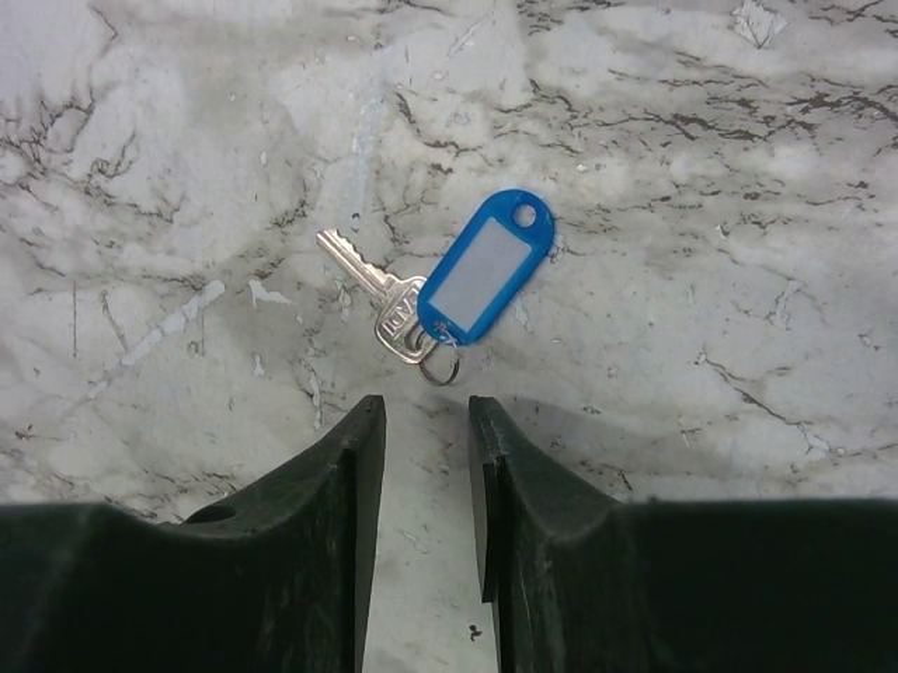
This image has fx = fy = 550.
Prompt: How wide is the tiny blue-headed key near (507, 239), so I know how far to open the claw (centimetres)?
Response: 2.2 cm.

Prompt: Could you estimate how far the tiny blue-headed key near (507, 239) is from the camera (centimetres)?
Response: 15.1 cm.

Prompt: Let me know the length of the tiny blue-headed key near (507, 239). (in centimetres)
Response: 4.9 cm.

